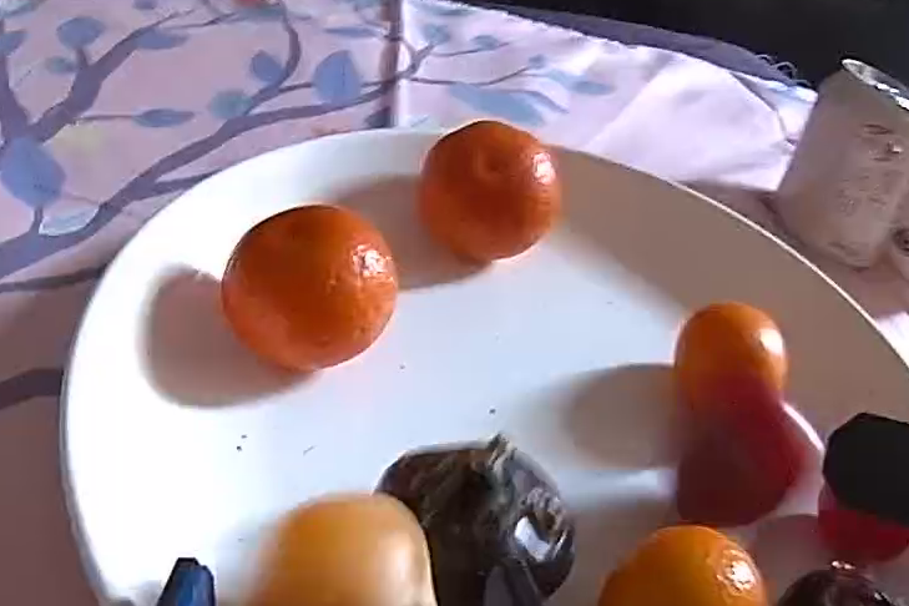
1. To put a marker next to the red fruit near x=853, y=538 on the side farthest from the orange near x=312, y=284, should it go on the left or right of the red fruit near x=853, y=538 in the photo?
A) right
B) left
A
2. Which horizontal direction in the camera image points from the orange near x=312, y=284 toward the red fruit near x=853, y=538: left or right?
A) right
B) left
A
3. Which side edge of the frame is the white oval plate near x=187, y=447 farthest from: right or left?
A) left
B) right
B
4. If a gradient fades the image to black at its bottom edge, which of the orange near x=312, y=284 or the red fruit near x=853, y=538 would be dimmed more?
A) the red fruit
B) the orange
A
